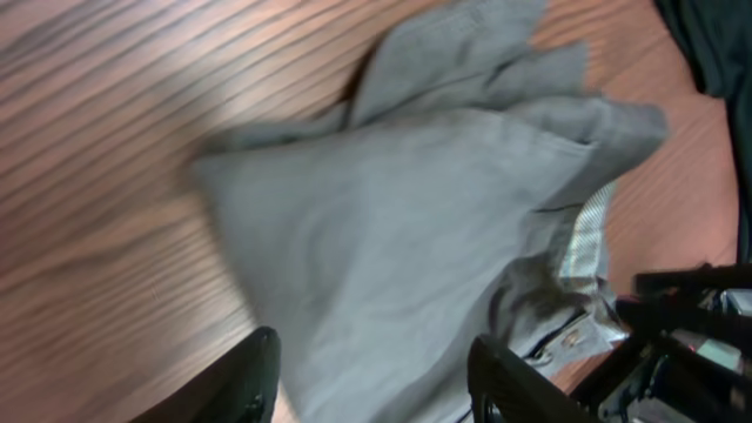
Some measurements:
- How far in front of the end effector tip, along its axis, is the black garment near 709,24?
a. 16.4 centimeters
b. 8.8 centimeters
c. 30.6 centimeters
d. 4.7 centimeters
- c. 30.6 centimeters
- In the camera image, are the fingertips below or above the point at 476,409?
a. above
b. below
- a. above
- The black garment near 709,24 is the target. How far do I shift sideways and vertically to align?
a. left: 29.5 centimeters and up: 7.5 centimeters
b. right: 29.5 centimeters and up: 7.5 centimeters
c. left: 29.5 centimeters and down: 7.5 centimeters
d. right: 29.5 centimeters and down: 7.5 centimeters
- b. right: 29.5 centimeters and up: 7.5 centimeters
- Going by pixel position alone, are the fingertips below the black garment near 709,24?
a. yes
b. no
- a. yes
